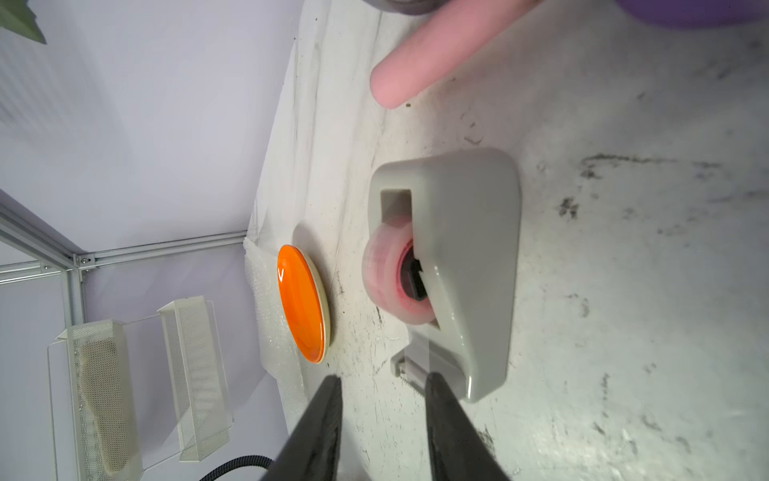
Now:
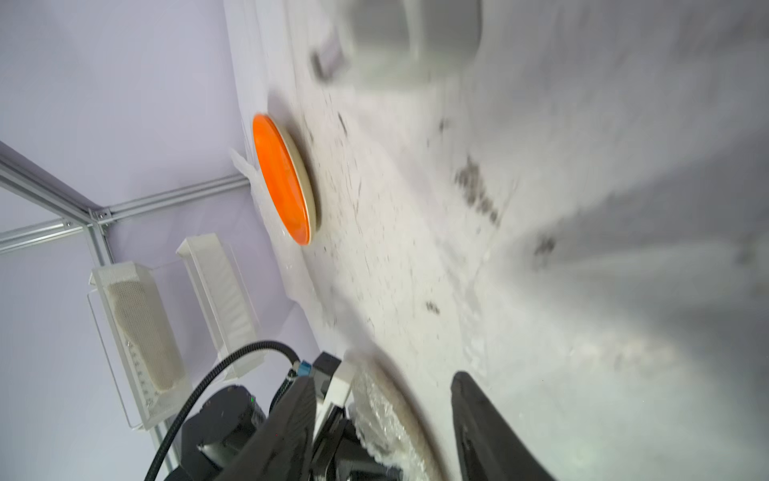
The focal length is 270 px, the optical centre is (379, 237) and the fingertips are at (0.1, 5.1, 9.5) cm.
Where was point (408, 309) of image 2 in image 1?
[412, 476]
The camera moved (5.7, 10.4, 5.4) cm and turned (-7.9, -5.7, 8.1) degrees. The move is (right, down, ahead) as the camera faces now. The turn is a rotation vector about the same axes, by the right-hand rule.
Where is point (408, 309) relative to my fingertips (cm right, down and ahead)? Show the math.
Match in image 1: (412, 476)
Lens distortion: small, but non-square pixels can throw off triangulation
Depth ≈ 20.2 cm
Right of the camera ≈ 2.2 cm
Down from the camera ≈ 5.0 cm
Offset = (right, down, depth) - fingertips = (2.2, 5.0, 20.2) - (0.1, 5.1, 9.5) = (2.1, -0.1, 10.7) cm
Is that point where the fingertips would close? no
